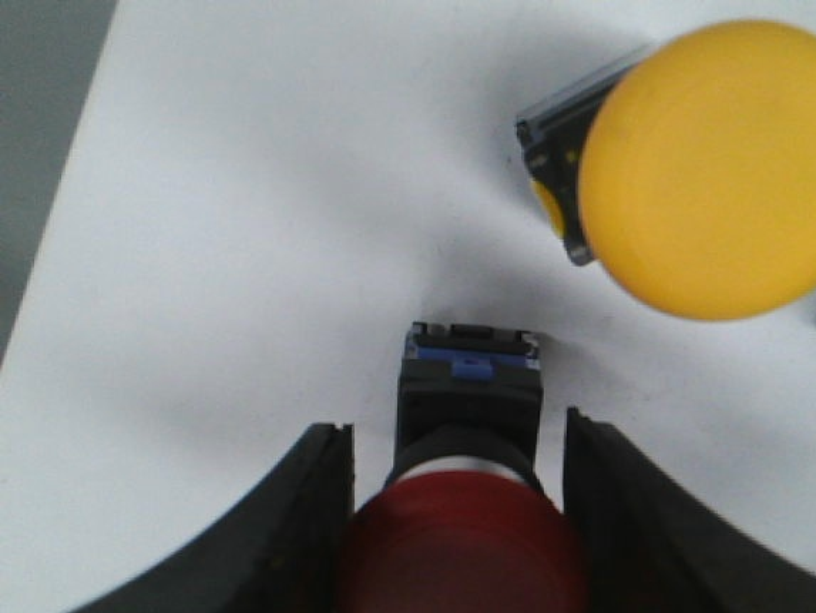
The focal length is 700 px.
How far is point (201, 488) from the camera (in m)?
0.186
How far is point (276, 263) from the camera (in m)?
0.168
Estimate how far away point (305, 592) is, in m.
0.094
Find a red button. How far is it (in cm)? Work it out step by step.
Position in the image: (463, 569)
Edges: (338, 578), (586, 578)
Span in pixels = 586 - 338 = 248 px
True span ≈ 3.7 cm
Depth = focal length · true span / span in pixels = 700 · 3.7 / 248 = 10.4 cm
